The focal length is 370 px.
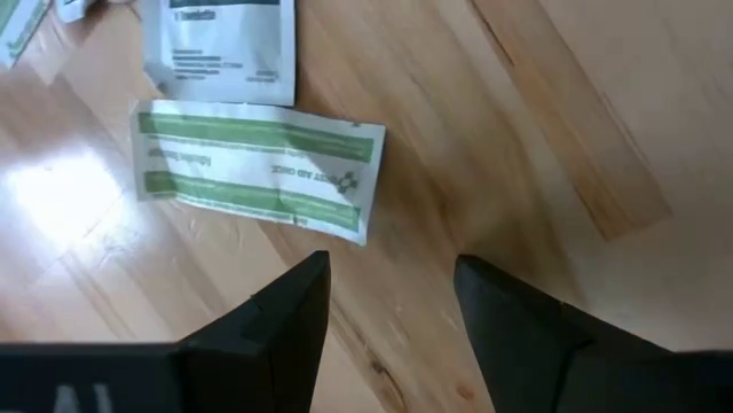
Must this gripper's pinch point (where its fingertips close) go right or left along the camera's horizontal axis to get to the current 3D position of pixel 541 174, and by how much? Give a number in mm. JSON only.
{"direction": "right", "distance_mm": 31}

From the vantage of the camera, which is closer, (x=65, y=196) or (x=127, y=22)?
(x=127, y=22)

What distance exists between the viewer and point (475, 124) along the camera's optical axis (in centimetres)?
8.9

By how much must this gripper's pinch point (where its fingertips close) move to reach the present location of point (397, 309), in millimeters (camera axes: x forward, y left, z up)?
(1, 1, -11)

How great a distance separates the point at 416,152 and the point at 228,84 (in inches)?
2.16

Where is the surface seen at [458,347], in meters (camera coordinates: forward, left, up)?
(0.109, -0.027, -0.041)

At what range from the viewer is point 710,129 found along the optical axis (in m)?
0.076

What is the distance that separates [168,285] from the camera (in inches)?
5.35

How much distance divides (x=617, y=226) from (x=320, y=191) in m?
0.074

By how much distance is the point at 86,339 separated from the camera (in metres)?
0.161

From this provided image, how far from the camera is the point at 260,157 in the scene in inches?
4.18

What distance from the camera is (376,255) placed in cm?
10.8

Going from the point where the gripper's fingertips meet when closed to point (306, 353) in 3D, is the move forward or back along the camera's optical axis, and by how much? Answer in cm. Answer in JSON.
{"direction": "back", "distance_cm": 3.5}

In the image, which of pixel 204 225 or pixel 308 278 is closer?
pixel 308 278

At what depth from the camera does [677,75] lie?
75 mm

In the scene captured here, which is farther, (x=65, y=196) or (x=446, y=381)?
(x=65, y=196)

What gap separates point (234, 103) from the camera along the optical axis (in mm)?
103

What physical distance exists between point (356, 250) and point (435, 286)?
0.025 meters

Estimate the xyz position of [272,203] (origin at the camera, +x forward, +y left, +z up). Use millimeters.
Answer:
(110, 29, 2)

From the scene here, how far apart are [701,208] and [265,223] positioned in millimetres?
111

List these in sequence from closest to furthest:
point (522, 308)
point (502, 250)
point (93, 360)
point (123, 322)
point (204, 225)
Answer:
1. point (93, 360)
2. point (522, 308)
3. point (502, 250)
4. point (204, 225)
5. point (123, 322)

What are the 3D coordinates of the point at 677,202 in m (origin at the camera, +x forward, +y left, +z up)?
(0.082, -0.069, 0.002)

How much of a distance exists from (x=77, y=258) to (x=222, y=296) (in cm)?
6.8

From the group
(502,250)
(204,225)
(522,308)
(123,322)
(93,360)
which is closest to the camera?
(93,360)

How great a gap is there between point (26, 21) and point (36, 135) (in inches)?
1.50

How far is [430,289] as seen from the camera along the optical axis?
0.106 meters

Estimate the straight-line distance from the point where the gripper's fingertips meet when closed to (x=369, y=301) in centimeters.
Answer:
1.4
